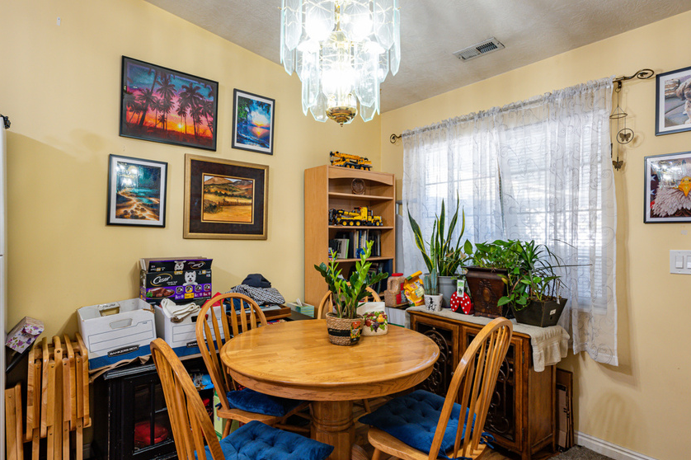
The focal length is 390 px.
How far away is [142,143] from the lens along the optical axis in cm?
264

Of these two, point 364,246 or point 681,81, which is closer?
point 681,81

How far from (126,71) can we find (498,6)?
2367 millimetres

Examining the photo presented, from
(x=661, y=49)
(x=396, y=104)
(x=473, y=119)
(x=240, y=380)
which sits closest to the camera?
(x=240, y=380)

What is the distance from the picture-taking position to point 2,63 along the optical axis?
2.16 meters

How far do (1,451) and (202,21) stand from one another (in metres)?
2.76

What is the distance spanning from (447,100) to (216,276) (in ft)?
8.32

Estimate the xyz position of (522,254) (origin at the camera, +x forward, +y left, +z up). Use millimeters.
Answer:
(2558, -1175, -162)

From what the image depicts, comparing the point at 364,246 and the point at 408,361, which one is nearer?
the point at 408,361

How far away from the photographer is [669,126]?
7.47 feet

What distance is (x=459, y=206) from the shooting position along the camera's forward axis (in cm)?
333

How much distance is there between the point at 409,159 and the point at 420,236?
0.89m

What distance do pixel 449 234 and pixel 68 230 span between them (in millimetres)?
2657

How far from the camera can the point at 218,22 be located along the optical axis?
281 cm

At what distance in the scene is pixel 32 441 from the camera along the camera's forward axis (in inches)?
76.5

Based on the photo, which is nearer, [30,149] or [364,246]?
[30,149]

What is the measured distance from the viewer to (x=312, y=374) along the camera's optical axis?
4.89 feet

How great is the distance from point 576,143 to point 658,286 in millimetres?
1018

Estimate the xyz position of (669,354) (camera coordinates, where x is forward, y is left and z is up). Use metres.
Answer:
(2.24, -1.91, -0.73)

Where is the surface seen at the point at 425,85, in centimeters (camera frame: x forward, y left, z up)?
(347, -72, 129)

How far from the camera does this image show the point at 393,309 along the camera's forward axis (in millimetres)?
3498

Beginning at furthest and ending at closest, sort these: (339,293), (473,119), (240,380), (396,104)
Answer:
(396,104) > (473,119) > (339,293) > (240,380)

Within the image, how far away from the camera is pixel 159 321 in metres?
2.45
